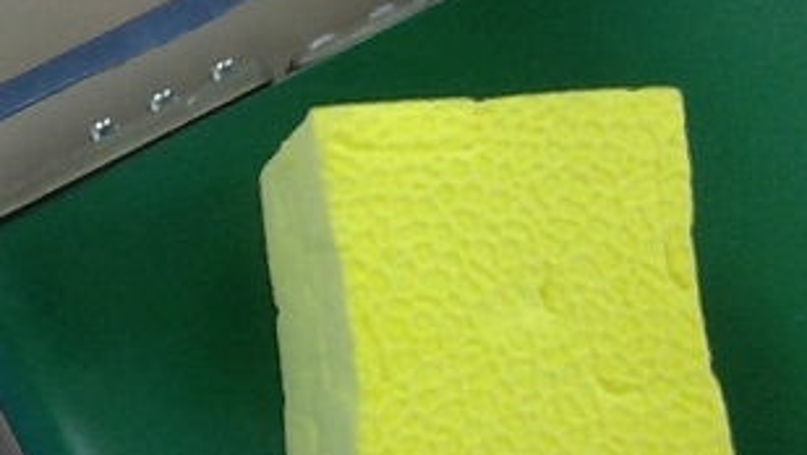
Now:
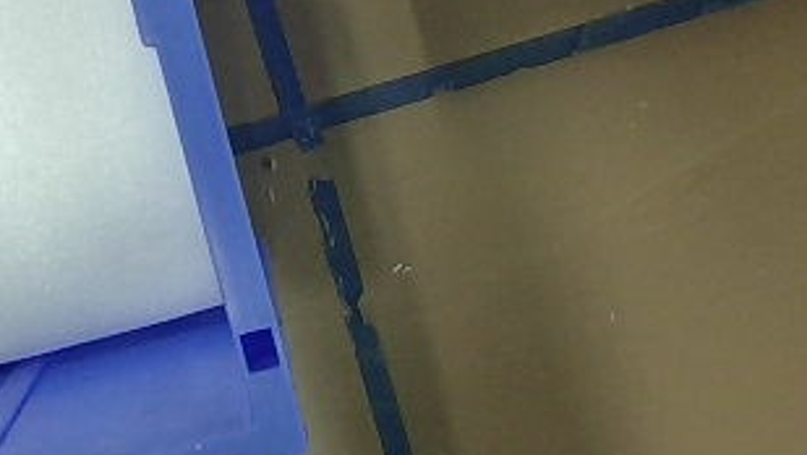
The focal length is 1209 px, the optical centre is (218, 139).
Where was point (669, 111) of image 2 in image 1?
out of view
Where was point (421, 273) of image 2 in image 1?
out of view
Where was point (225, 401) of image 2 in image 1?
out of view
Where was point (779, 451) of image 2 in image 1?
out of view
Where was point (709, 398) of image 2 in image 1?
out of view
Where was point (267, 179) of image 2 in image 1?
out of view
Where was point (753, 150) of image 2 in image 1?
out of view
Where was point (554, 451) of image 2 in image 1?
out of view
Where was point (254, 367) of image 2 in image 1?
out of view
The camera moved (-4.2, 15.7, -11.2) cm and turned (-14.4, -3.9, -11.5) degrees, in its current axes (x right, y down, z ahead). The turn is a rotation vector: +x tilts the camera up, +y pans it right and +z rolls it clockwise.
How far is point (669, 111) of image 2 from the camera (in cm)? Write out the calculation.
Same point in image 1: out of view, so can't triangulate
Estimated depth ≈ 42.9 cm
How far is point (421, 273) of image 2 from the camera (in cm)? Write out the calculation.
Same point in image 1: out of view, so can't triangulate
Estimated depth ≈ 43.6 cm
